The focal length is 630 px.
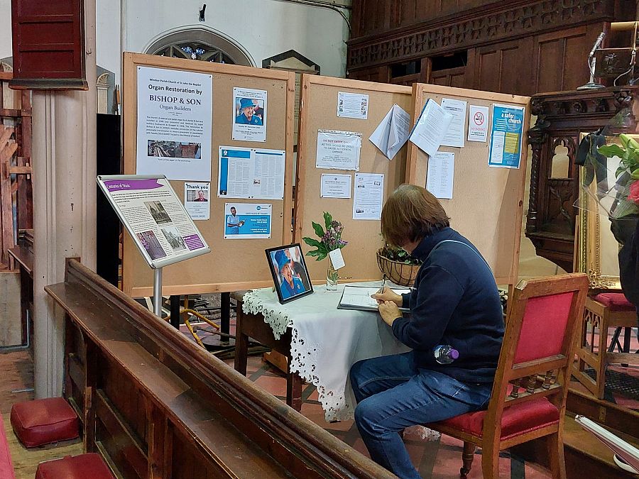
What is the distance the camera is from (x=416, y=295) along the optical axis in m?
2.37

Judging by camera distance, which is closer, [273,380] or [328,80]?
[328,80]

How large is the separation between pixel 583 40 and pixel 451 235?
3949 millimetres

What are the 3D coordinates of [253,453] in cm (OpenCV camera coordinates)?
(-14, 45, 134)

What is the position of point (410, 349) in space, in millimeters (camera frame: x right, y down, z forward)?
(402, 489, 2809)

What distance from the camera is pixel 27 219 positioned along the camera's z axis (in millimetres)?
4488

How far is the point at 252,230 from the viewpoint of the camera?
3.20m

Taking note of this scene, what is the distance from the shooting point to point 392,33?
7648mm

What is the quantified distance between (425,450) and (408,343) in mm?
967

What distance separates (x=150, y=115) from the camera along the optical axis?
9.44 ft

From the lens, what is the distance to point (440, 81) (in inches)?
282

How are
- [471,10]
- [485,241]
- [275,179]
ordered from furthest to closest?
[471,10] > [485,241] > [275,179]

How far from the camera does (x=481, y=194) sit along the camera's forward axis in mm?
3770

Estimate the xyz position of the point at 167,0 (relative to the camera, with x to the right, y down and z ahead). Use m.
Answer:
(-1.74, -2.74, 7.26)

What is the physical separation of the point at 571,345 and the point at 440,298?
0.54m

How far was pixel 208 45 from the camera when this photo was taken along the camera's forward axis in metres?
7.92

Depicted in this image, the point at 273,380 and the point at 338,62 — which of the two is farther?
the point at 338,62

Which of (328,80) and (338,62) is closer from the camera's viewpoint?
(328,80)

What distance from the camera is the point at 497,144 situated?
3.77 m

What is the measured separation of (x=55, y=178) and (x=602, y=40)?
14.5 ft

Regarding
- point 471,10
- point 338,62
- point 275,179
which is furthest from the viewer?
point 338,62

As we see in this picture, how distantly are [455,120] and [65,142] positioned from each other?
2061mm

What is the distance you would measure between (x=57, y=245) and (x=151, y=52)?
16.8 feet
